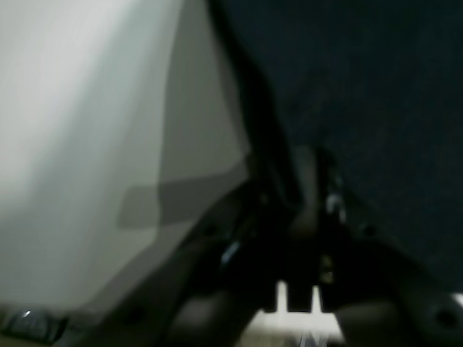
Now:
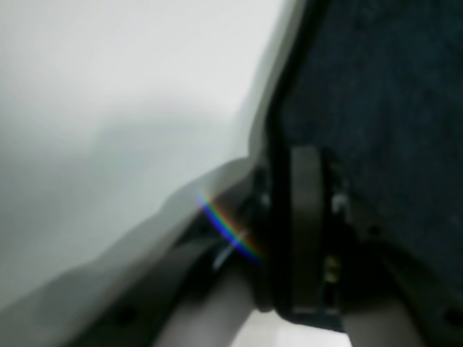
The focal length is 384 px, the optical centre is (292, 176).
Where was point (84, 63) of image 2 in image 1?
out of view
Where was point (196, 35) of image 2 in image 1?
out of view
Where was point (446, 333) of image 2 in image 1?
on the gripper
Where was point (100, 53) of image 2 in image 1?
out of view
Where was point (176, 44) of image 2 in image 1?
out of view
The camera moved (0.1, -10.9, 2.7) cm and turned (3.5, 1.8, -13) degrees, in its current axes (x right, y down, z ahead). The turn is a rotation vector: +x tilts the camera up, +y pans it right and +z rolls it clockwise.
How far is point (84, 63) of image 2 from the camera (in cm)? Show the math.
Match in image 1: out of view, so can't triangulate
Estimated depth ~ 11.5 cm
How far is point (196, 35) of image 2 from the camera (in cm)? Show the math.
Match in image 1: out of view, so can't triangulate
Estimated depth ~ 12.6 cm
